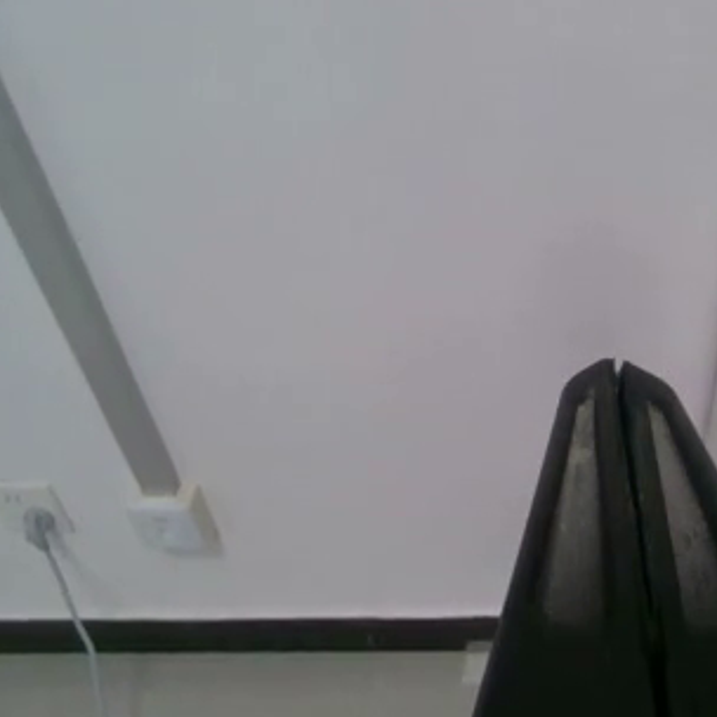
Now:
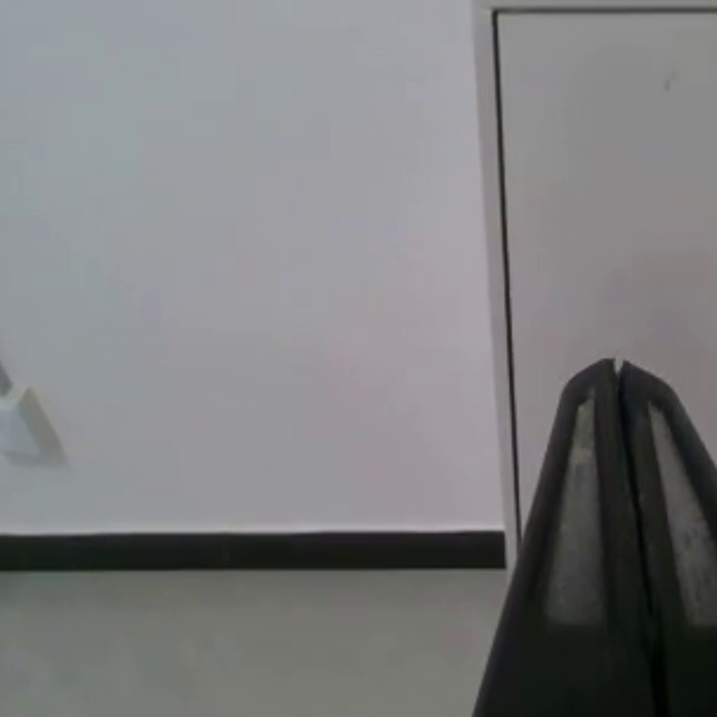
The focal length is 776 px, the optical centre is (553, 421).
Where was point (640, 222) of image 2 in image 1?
out of view
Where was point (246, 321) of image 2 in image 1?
[433, 425]
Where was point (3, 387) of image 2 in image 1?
[173, 487]
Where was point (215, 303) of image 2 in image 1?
[405, 408]
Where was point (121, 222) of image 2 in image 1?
[321, 335]
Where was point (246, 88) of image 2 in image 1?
[473, 209]
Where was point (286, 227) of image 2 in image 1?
[491, 338]
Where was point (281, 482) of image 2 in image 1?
[442, 570]
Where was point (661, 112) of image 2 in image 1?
out of view
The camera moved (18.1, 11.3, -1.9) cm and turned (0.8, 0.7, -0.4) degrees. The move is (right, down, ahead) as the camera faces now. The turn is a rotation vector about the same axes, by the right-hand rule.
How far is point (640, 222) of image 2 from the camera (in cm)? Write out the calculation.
In image 1: out of view, so can't triangulate
Depth by eye ≈ 41.4 cm
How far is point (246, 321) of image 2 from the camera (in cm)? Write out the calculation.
In image 1: (433, 425)
Lens distortion: small
With the camera's turn undone = (433, 425) rotated by (-0.8, -0.7, 0.4) degrees = (423, 435)
Disparity in x = 423 − 246 = 177 px
Pixels from centre = 423 − 553 = -130 px
Depth = (focal length × move right − pixels from centre × move ahead) ÷ disparity = (776 × 18.1 − (-130) × (-1.9)) ÷ 177 = (14045.6 − 247) ÷ 177 = 13798.6 ÷ 177 = 78.0 cm
